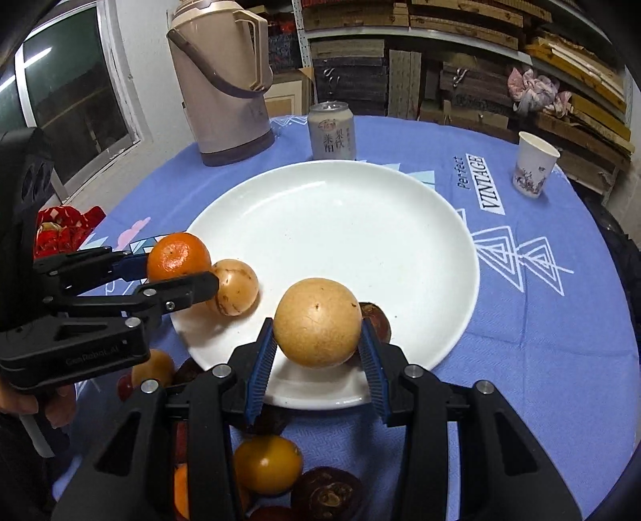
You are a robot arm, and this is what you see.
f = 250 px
Question: Someone named the side of the speckled tan fruit located at (234, 292) that the can located at (332, 130) is on and got it right. Which side did they name, left or right?
Answer: Right

Question: After rotating the image 180 degrees, is the can located at (332, 130) on the right or left of the speckled tan fruit located at (234, 292)?
Answer: Left

Question: Suppose a depth sensor read the thermos located at (224, 80) as exactly as far away as the tan round fruit located at (318, 322), and the reading for the tan round fruit located at (318, 322) was accurate. Was the reading for the thermos located at (224, 80) too high or too low?
Answer: Too low

Question: If this photo were flipped top-to-bottom, on which side would the thermos located at (224, 80) appear, right or left?
Answer: Left

